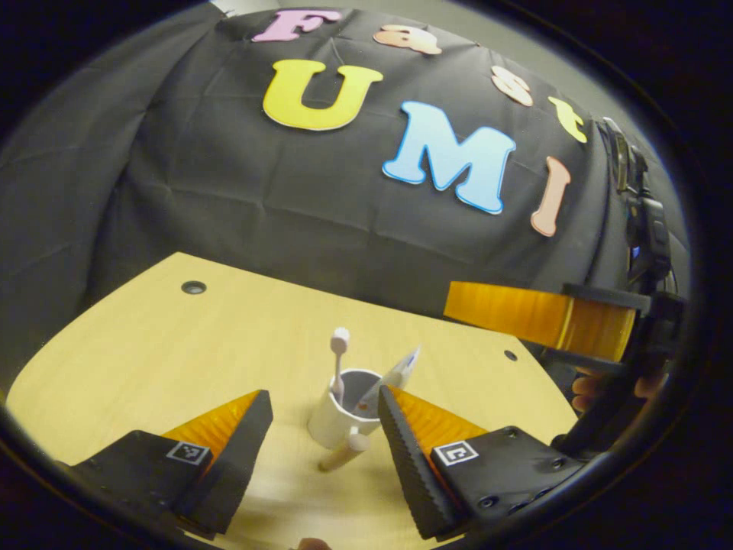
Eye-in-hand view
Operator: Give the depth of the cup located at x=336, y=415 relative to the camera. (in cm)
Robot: Approximately 22.3 centimeters.
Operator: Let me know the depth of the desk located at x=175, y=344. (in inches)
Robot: I'd say 11.7 inches.
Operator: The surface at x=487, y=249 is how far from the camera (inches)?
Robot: Somewhere near 31.6 inches.
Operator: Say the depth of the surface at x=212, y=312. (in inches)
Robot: About 16.3 inches.
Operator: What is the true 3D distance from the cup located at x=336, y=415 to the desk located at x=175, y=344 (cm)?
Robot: Around 29.4 centimeters, point to point.
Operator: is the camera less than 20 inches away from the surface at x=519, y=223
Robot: no
